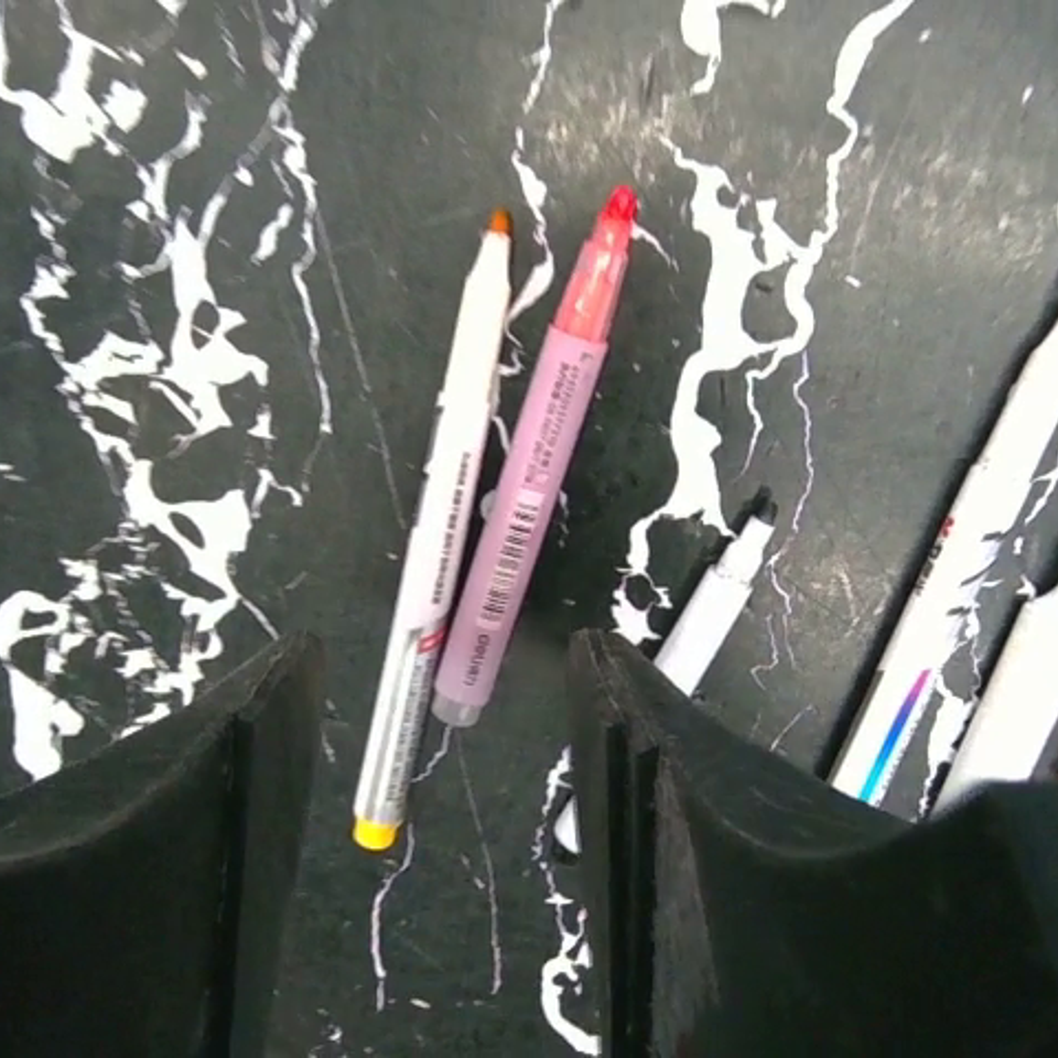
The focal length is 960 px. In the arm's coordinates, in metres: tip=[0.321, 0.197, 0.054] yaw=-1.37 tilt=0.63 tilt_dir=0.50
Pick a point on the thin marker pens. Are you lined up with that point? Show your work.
Thin marker pens: at (532, 519)
Spot straight below the gripper: (486, 580)
Offset right in the image: about 0.007 m
Offset up in the image: about 0.012 m
Image right, in the arm's axes = (cos(yaw), sin(yaw)) = (cos(-1.37), sin(-1.37)) = (0.199, -0.980)
Image up, in the arm's axes = (-sin(yaw), cos(yaw)) = (0.980, 0.199)
Move = offset right * image right + offset up * image up = 0.007 * (0.199, -0.980) + 0.012 * (0.980, 0.199) = (0.013, -0.004) m
New position = tip + move = (0.321, 0.197) + (0.013, -0.004) = (0.334, 0.193) m
Distance to move = sqrt(0.013^2 + (-0.004)^2) = 0.014 m
Lined up (within 0.02 m)? 0.014 < 0.02, so yes
